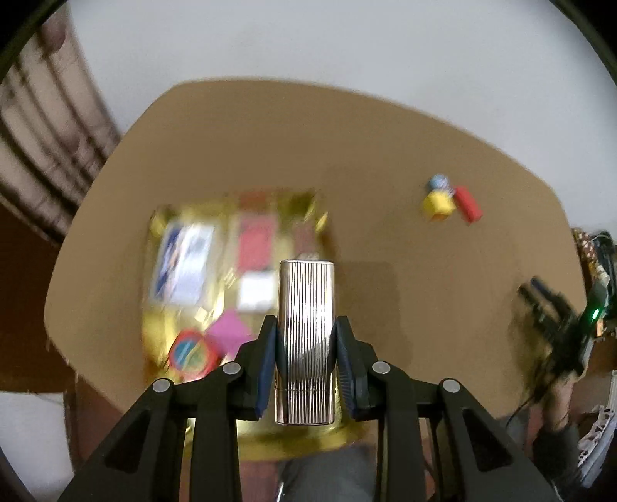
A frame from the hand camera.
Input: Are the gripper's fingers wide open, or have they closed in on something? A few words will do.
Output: closed on an object
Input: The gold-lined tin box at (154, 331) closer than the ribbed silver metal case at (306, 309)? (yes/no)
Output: No
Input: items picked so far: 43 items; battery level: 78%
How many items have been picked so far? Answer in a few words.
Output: 43 items
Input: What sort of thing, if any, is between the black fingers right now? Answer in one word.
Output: case
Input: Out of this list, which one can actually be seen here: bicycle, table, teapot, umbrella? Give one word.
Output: table
